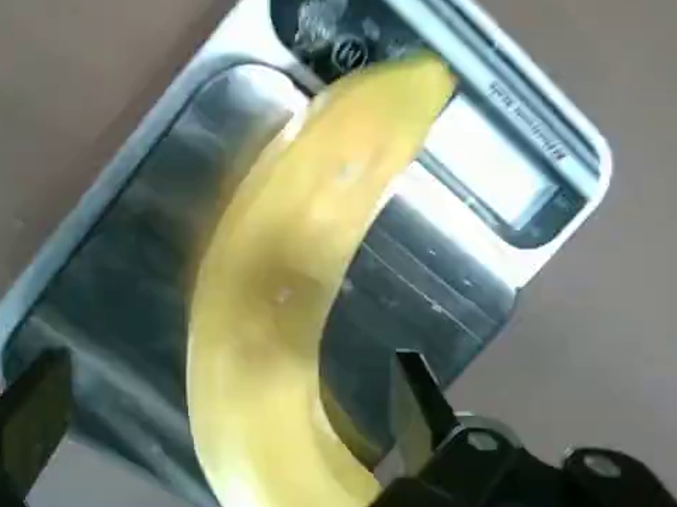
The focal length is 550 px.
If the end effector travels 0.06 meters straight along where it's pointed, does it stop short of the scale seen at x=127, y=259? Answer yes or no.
No
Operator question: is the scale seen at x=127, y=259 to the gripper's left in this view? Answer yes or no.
Yes
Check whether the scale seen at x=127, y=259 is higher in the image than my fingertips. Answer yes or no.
Yes.
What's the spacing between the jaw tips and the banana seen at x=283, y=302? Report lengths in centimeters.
Straight-line range from the fingertips to the banana seen at x=283, y=302: 2 centimeters.
